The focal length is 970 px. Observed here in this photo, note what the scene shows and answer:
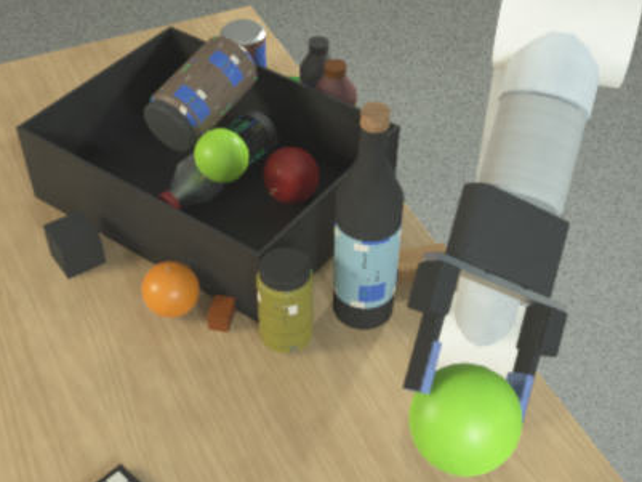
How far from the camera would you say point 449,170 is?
8.386ft

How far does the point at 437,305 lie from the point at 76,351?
0.654m

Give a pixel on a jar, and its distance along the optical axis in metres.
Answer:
[200,93], 1.263 metres

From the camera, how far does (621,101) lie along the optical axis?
109.60 inches

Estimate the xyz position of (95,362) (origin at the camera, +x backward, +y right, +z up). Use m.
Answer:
(-1.144, -0.268, -0.144)

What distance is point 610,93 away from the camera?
9.222 ft

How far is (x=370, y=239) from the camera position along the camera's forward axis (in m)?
1.078

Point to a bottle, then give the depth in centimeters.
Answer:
[367,229], 106.8 centimeters

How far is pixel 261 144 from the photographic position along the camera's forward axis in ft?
4.495

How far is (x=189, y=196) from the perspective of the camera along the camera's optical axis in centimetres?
129.8

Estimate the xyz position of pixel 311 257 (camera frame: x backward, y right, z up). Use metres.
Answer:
(-1.223, -0.012, -0.021)

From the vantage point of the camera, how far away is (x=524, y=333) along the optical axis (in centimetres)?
68.2

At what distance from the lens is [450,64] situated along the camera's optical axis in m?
2.904
